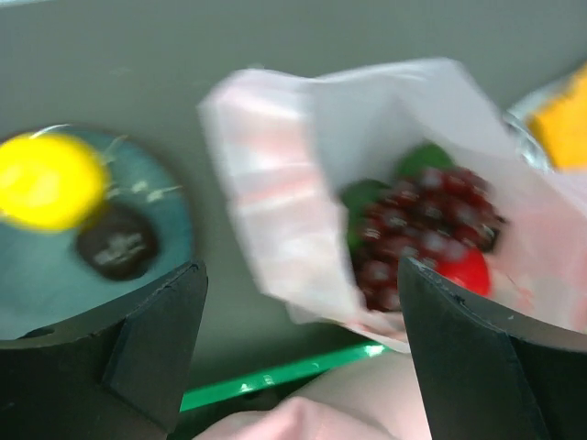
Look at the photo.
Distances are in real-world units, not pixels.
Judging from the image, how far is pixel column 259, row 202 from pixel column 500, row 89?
About 39.3 cm apart.
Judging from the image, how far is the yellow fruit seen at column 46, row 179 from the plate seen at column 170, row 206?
About 9.6 cm apart.
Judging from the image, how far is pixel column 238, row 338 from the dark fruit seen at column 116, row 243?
About 13.9 cm apart.
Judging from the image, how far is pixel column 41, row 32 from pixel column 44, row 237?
About 20.6 cm apart.
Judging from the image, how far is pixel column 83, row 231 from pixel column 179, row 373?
About 20.2 cm apart.
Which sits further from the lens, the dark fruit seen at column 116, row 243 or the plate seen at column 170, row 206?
That's the plate.
